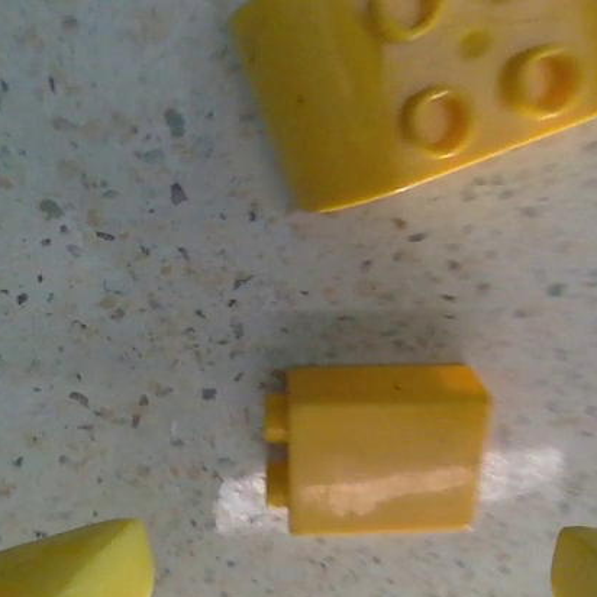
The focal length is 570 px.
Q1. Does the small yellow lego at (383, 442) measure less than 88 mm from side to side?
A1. Yes

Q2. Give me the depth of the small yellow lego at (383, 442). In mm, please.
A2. 106 mm

